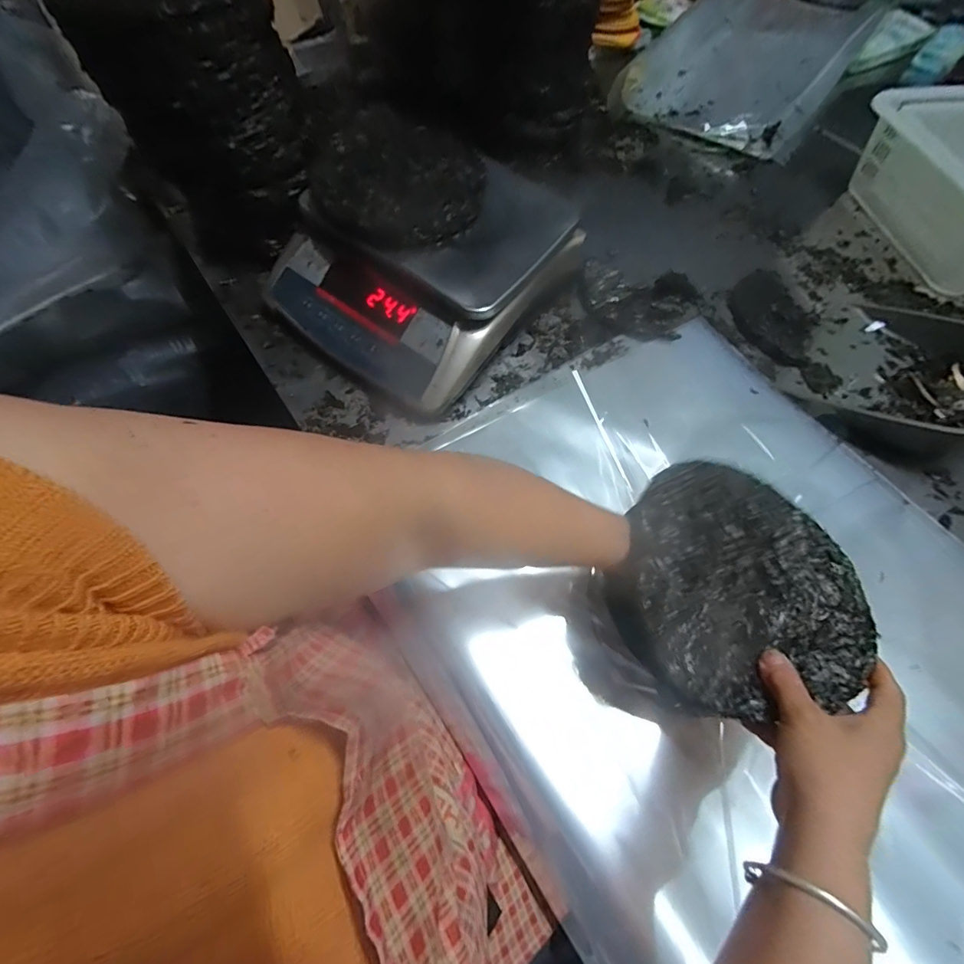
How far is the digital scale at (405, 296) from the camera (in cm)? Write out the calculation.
Endpoints: (501, 165), (327, 358)
True span ≈ 32.4 cm
Span in pixels = √((501 - 327)² + (358 - 165)²) = 260 px
Focal length ≈ 460 px
Depth = focal length × true span / span in pixels = 460 × 32.4 / 260 = 57.3 cm
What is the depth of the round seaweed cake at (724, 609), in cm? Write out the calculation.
Endpoints: (602, 592), (864, 592)
True span ≈ 20.1 cm
Span in pixels = 864 - 602 = 262 px
Depth = focal length × true span / span in pixels = 460 × 20.1 / 262 = 35.3 cm
